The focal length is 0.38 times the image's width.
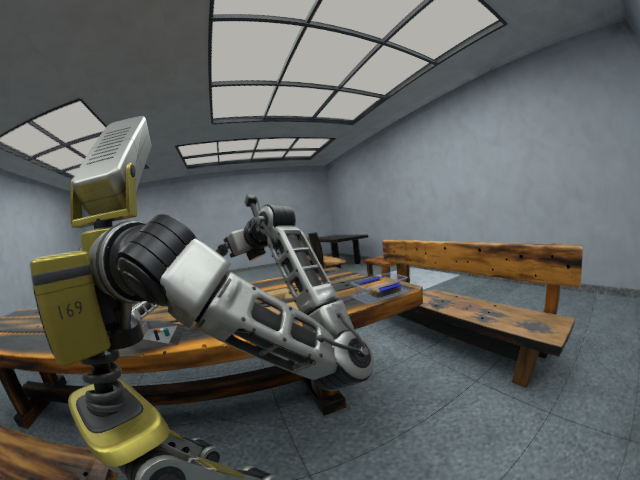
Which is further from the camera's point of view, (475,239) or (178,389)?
(475,239)

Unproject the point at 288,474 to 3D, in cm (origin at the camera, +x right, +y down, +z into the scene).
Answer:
(-15.2, 113.0, 76.6)

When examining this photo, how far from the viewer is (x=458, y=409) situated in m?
1.008

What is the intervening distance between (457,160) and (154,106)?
15.855 feet

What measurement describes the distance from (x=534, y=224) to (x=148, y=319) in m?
4.154

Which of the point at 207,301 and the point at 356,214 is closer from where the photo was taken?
the point at 207,301

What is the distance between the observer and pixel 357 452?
883 millimetres

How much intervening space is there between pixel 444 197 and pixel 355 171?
3139mm

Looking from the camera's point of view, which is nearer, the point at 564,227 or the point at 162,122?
the point at 564,227

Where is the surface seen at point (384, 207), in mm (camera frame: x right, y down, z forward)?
(1536, -774, 5579)

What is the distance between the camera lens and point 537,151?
210.7 cm

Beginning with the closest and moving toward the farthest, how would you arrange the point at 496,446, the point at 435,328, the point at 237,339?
the point at 237,339 < the point at 496,446 < the point at 435,328

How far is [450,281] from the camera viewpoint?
3.487m

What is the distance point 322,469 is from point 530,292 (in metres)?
3.106

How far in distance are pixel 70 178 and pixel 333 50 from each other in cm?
657.6

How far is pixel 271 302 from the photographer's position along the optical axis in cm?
29.5

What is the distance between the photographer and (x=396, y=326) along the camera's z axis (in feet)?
7.684

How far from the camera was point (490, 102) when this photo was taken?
256.1 cm

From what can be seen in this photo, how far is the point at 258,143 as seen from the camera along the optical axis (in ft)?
17.790

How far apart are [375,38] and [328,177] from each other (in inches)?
242.82

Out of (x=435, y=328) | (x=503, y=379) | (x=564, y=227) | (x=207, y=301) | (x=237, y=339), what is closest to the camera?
(x=207, y=301)

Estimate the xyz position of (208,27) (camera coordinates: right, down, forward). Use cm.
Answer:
(-106.4, -202.7, 149.1)

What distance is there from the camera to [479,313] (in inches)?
56.14
